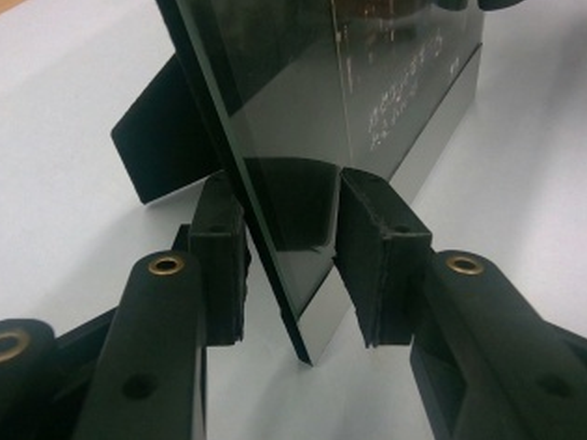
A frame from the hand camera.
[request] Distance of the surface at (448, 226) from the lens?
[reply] 6.4 inches.
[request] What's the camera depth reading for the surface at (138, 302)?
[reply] 2.4 inches.
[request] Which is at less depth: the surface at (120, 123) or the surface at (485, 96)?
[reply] The surface at (120, 123).
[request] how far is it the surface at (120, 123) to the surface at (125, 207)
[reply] 1.6 inches.
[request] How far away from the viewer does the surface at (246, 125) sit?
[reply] 2.6 inches.
